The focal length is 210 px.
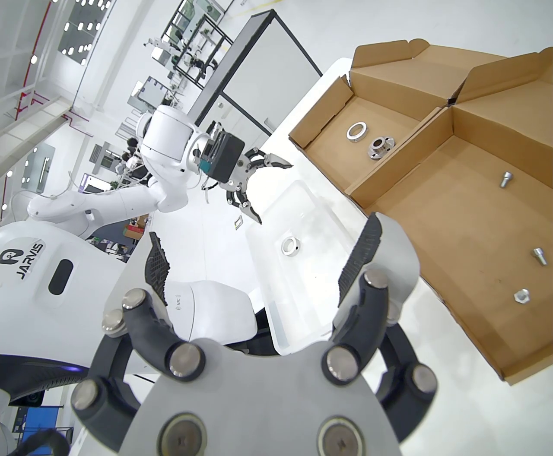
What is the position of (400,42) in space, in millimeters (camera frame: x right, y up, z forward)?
(378, 491, 515)

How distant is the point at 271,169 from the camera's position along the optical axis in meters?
0.756

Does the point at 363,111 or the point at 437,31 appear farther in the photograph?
the point at 437,31

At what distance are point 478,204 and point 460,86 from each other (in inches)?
7.60

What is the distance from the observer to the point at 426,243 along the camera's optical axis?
1.041 feet

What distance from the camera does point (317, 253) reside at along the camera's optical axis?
46.7cm

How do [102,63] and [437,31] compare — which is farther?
[102,63]

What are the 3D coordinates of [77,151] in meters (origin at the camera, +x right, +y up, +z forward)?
(-4.647, 1.767, 5.059)

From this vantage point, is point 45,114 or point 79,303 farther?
point 45,114

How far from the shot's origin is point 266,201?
0.714 metres

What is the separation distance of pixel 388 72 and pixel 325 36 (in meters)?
2.572

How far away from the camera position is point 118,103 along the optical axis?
5.080 m

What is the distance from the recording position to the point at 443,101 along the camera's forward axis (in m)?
0.319

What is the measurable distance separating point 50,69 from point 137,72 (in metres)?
1.982

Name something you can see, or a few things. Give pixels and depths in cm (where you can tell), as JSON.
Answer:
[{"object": "flanged hub", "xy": [380, 147], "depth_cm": 42.6}, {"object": "nut", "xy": [522, 297]}, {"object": "metal ring", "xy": [291, 247]}, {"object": "clear plastic tray", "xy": [302, 204]}]

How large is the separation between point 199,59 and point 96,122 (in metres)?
3.314

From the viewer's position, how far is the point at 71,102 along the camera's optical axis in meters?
4.856

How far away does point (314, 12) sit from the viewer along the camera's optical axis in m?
2.717
